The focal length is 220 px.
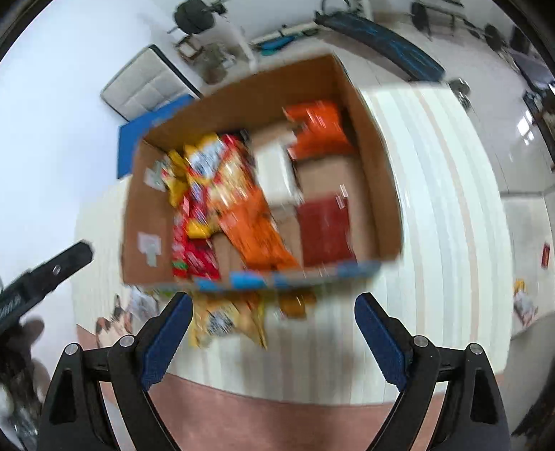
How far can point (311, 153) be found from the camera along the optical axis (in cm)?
26.4

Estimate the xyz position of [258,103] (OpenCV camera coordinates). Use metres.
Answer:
(-0.026, -0.168, 0.274)

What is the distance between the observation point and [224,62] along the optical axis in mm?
1476

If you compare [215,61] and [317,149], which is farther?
[215,61]

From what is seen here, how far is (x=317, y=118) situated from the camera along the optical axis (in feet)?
0.82

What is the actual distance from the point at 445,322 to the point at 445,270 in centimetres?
6.3

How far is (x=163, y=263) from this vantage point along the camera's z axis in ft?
1.06

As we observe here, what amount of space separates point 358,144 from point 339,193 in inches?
2.85

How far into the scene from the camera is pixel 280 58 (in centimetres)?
133.0

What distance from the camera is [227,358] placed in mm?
273

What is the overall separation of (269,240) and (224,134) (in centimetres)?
19.0

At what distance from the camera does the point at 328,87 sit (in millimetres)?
243

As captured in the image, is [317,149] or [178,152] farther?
[178,152]

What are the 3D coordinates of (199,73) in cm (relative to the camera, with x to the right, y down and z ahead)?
(-61.6, -122.7, 139.6)

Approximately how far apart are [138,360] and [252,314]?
216mm

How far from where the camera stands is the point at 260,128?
0.32 metres

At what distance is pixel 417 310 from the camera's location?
0.21 meters

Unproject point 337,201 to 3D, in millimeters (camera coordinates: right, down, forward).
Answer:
(67, -28, 245)

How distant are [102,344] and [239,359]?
474 mm

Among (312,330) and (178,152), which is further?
(178,152)

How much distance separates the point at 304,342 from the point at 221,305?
116 mm

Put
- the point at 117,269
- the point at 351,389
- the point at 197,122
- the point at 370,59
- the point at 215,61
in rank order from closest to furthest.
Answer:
1. the point at 351,389
2. the point at 197,122
3. the point at 117,269
4. the point at 370,59
5. the point at 215,61

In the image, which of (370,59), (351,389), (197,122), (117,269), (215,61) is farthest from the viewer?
(215,61)
